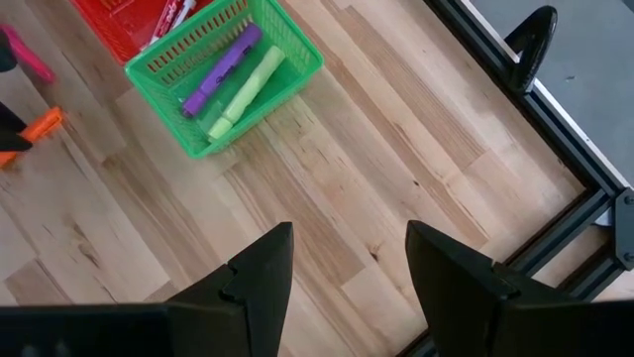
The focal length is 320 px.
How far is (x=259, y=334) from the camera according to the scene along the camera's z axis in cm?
6.8

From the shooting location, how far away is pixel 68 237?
326 millimetres

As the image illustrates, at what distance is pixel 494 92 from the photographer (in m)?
0.358

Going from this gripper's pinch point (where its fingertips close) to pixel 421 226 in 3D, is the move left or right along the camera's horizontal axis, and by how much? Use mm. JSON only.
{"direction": "right", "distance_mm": 20}

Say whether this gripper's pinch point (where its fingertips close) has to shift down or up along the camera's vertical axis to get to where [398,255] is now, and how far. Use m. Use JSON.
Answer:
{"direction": "down", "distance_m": 0.062}

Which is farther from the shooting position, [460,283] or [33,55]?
[33,55]

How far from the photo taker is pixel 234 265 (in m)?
0.073

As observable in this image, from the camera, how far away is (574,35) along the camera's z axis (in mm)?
1296

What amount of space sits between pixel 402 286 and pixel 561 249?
164mm

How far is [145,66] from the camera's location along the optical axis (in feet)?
0.984

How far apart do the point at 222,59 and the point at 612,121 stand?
1.557 meters

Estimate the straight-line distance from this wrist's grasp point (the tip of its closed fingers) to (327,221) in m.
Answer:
0.229

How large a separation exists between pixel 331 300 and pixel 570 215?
0.854 ft

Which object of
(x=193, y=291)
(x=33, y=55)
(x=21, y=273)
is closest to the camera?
(x=193, y=291)

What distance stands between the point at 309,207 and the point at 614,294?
0.322m

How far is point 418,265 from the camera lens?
94mm

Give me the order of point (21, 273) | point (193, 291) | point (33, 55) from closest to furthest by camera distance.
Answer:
point (193, 291) → point (21, 273) → point (33, 55)

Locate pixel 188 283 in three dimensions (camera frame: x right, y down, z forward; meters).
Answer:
(-0.136, 0.107, 0.325)

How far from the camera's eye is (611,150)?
1.238 meters

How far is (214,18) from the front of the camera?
31.0 cm

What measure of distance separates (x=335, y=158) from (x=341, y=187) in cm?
3.2

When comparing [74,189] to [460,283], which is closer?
[460,283]

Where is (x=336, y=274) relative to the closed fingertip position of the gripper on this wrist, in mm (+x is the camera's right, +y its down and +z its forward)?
(4, 80, 221)

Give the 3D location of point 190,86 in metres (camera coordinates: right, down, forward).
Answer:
(-0.142, -0.098, 0.344)

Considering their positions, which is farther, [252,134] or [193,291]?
[252,134]

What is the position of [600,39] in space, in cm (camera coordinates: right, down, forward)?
(113.6, -56.7, 129.7)

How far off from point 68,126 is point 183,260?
0.626 ft
